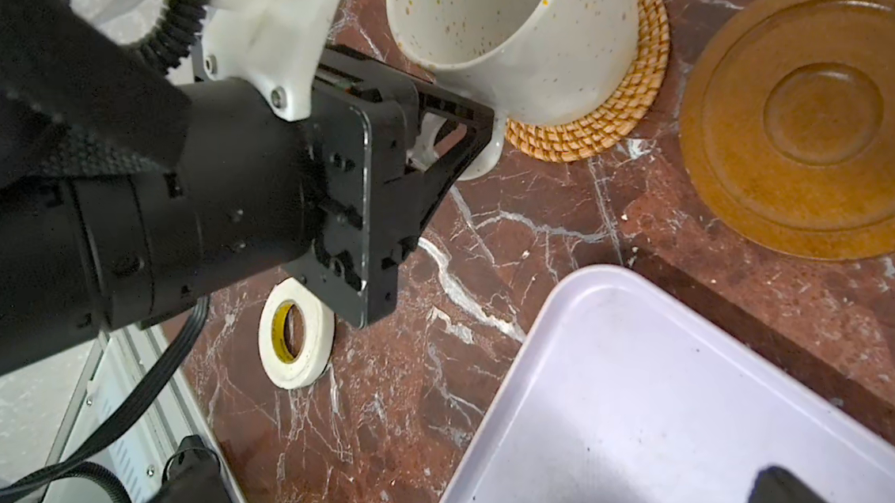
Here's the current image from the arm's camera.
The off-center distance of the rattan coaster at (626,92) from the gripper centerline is 7.9 cm to the right.
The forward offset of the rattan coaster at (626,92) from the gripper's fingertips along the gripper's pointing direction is 19.8 cm.
